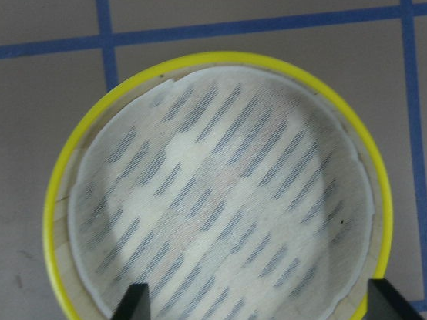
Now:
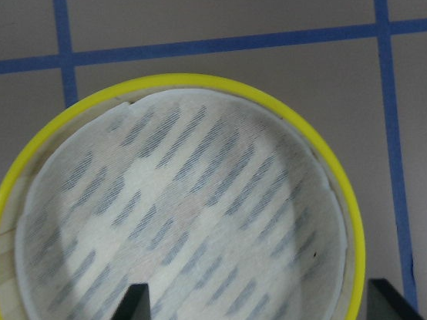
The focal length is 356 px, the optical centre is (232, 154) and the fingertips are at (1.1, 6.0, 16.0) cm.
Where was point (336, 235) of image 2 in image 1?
[363, 203]
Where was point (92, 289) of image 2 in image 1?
[136, 253]
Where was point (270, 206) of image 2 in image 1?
[301, 177]
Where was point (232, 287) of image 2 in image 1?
[265, 251]
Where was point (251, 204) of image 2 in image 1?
[284, 175]
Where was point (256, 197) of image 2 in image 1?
[288, 168]
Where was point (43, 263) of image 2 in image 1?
[92, 229]
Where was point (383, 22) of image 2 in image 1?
[407, 4]
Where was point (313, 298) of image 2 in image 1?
[340, 261]
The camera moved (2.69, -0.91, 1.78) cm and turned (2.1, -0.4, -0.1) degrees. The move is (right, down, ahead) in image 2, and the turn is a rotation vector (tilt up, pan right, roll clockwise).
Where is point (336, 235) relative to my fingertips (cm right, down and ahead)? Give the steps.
Same point in image 1: (363, 203)
Lens distortion: small
With the camera's turn undone = (363, 203) rotated by (-2.1, 0.4, 0.1) degrees = (366, 217)
Parallax in x = 366 - 336 = 30 px
Pixels from centre = 366 - 232 = 134 px
Depth = (focal length × move right - pixels from centre × move ahead) / parallax = (356 × 2.69 - 134 × 1.78) / 30 = (957.64 - 238.52) / 30 = 719.12 / 30 = 24.0 cm
Right of the camera = (x - centre x) × depth / focal length = (336 - 232) × 24.0 / 356 = 7.0 cm
Down from the camera = (y - centre y) × depth / focal length = (235 - 154) × 24.0 / 356 = 5.5 cm
Offset = (right, down, depth) - fingertips = (7.0, 5.5, 24.0) - (1.1, 6.0, 16.0) = (5.9, -0.5, 8.0) cm
If I closed now, would that point be between the fingertips? no
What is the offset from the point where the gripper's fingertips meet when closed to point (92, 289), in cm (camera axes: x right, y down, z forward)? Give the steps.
Same point in image 1: (136, 253)
Lens distortion: small
With the camera's turn undone = (136, 253) rotated by (-2.1, 0.4, 0.1) degrees = (137, 267)
Parallax in x = 137 - 92 = 45 px
Pixels from centre = 137 - 232 = -95 px
Depth = (focal length × move right - pixels from centre × move ahead) / parallax = (356 × 2.69 - (-95) × 1.78) / 45 = (957.64 - (-169.1)) / 45 = 1126.74 / 45 = 25.0 cm
Right of the camera = (x - centre x) × depth / focal length = (92 - 232) × 25.0 / 356 = -9.8 cm
Down from the camera = (y - centre y) × depth / focal length = (289 - 154) × 25.0 / 356 = 9.5 cm
Offset = (right, down, depth) - fingertips = (-9.8, 9.5, 25.0) - (1.1, 6.0, 16.0) = (-10.9, 3.5, 9.0) cm
If I closed now, would that point be between the fingertips? no
